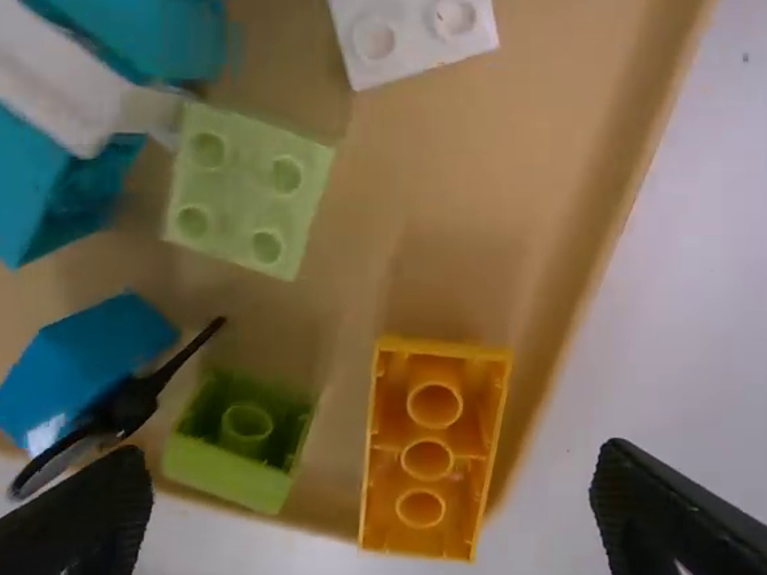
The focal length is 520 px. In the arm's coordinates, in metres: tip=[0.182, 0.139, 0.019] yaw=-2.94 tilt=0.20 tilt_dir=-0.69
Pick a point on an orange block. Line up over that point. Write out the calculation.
Orange block: at (428, 455)
Where the gripper would land: (390, 384)
Error right in the image: about 0.009 m
Error up in the image: about -0.019 m
Image right, in the arm's axes = (cos(yaw), sin(yaw)) = (cos(-2.94), sin(-2.94)) = (-0.980, -0.200)
Image up, in the arm's axes = (-sin(yaw), cos(yaw)) = (0.200, -0.980)
Move = error right * image right + error up * image up = 0.009 * (-0.980, -0.200) + (-0.019) * (0.200, -0.980) = (-0.013, 0.017) m
Target = tip + move = (0.182, 0.139) + (-0.013, 0.017) = (0.169, 0.156) m
Distance to move = sqrt((-0.013)^2 + 0.017^2) = 0.021 m
Lined up already (within 0.02 m)? 0.021 >= 0.02, so no
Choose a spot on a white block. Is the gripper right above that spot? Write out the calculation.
White block: at (411, 18)
Where the gripper would land: (390, 384)
Error right in the image: about 0.004 m
Error up in the image: about 0.081 m
Image right, in the arm's axes = (cos(yaw), sin(yaw)) = (cos(-2.94), sin(-2.94)) = (-0.980, -0.200)
Image up, in the arm's axes = (-sin(yaw), cos(yaw)) = (0.200, -0.980)
Move = error right * image right + error up * image up = 0.004 * (-0.980, -0.200) + 0.081 * (0.200, -0.980) = (0.012, -0.080) m
Target = tip + move = (0.182, 0.139) + (0.012, -0.080) = (0.194, 0.059) m
Distance to move = sqrt(0.012^2 + (-0.080)^2) = 0.081 m
Lined up (within 0.02 m)? 0.081 >= 0.02, so no
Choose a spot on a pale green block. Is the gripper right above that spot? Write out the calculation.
Pale green block: at (248, 191)
Where the gripper would land: (390, 384)
Error right in the image: about -0.029 m
Error up in the image: about 0.048 m
Image right, in the arm's axes = (cos(yaw), sin(yaw)) = (cos(-2.94), sin(-2.94)) = (-0.980, -0.200)
Image up, in the arm's axes = (-sin(yaw), cos(yaw)) = (0.200, -0.980)
Move = error right * image right + error up * image up = -0.029 * (-0.980, -0.200) + 0.048 * (0.200, -0.980) = (0.038, -0.041) m
Target = tip + move = (0.182, 0.139) + (0.038, -0.041) = (0.220, 0.098) m
Distance to move = sqrt(0.038^2 + (-0.041)^2) = 0.056 m
Lined up (within 0.02 m)? 0.056 >= 0.02, so no
